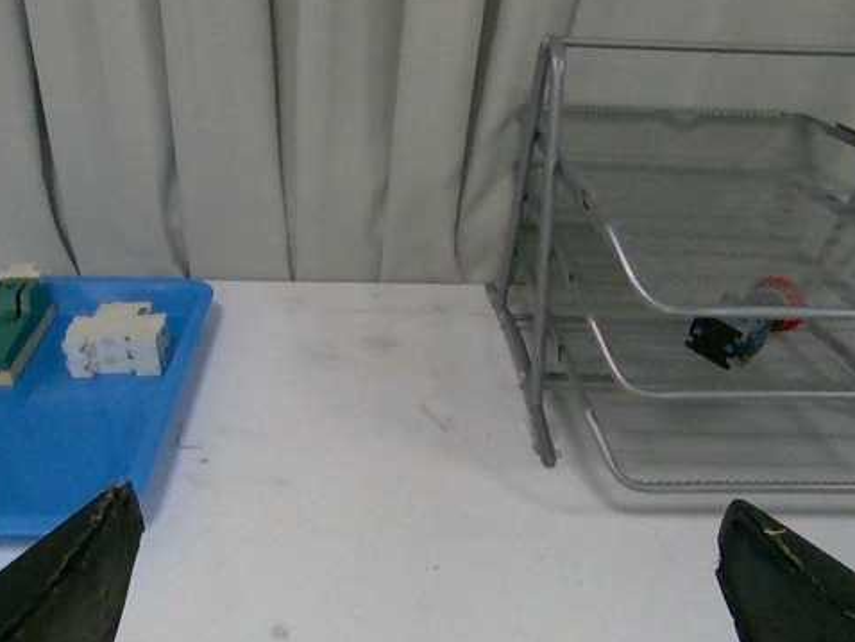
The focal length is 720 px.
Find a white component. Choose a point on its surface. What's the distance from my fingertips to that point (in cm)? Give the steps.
Where the fingertips would meet: at (416, 493), depth: about 10.2 cm
White component: at (126, 340), depth: about 56.6 cm
Forward = object depth - fingertip depth = 56.6 - 10.2 = 46.4 cm
Right of the fingertips: about -18.9 cm
Down from the fingertips: about -2.3 cm
Distance = sqrt(forward^2 + right^2 + down^2) = sqrt(46.4^2 + (-18.9)^2 + (-2.3)^2) = 50.2 cm
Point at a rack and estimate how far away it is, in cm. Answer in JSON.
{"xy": [777, 190], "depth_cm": 66.2}
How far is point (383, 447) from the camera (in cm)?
52.2
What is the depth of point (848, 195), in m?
0.622
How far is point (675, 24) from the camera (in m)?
0.591
